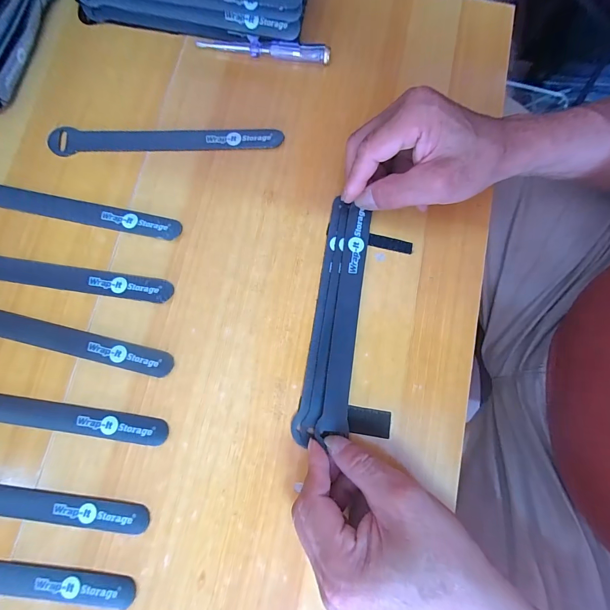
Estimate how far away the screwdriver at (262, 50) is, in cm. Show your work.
Opposite edges: (195, 41), (330, 55)
Physical span across the line of sight ~ 12.1 cm
Apparent span = sqrt((330 - 195)**2 + (55 - 41)**2) = 136 px
Focal length ~ 340 px
Depth = focal length * physical span / apparent span = 340 * 12.1 / 136 = 30.2 cm
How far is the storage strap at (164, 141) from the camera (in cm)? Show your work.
Opposite edges: (46, 141), (282, 141)
Physical span across the line of sight ~ 20.5 cm
Apparent span = 282 - 46 = 236 px
Depth = focal length * physical span / apparent span = 340 * 20.5 / 236 = 29.5 cm
